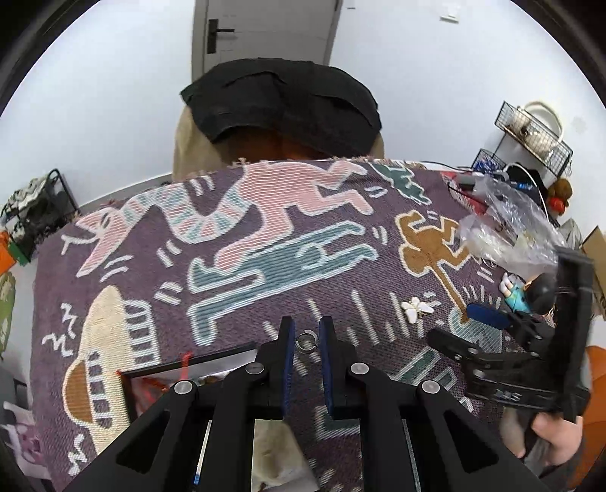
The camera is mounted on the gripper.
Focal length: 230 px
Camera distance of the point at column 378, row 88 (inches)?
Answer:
36.3 inches
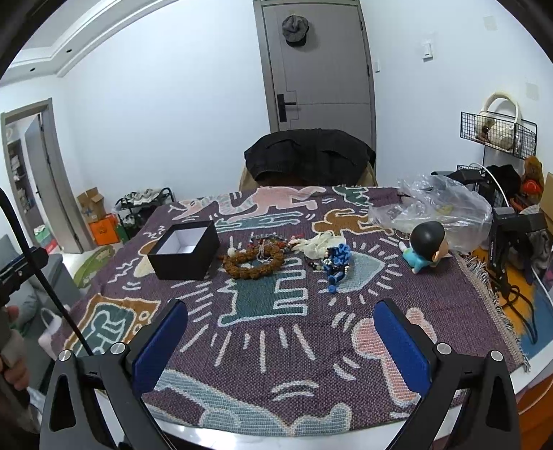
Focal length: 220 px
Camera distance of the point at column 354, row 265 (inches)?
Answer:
14.0 inches
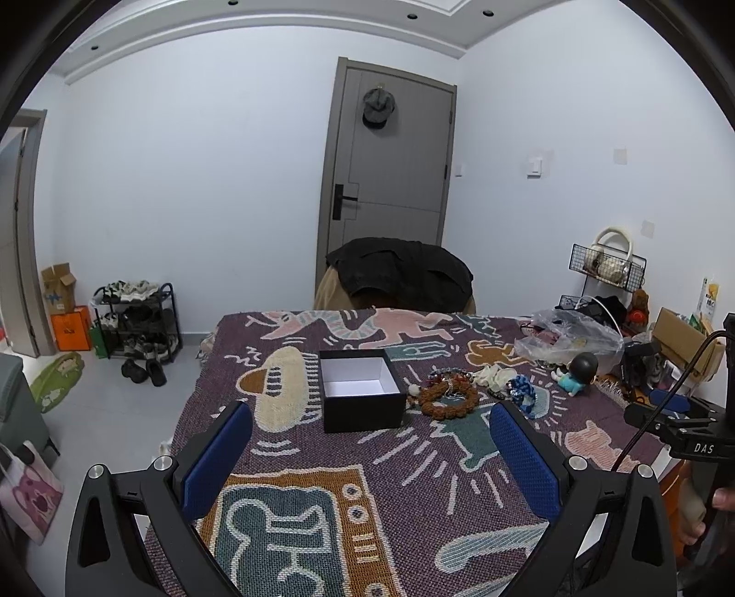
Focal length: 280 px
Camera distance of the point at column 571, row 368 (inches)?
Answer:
17.4 inches
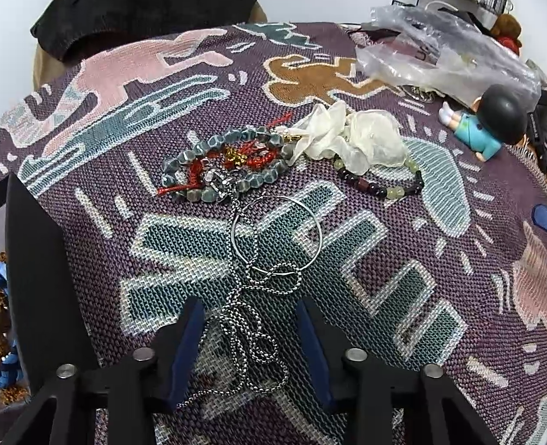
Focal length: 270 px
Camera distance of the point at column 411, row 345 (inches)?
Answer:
4.7 inches
